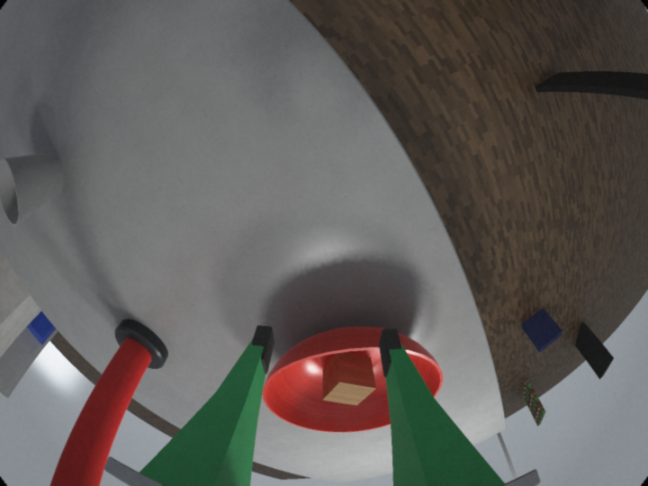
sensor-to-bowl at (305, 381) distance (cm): 27.9
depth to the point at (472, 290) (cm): 127.5
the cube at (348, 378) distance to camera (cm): 23.4
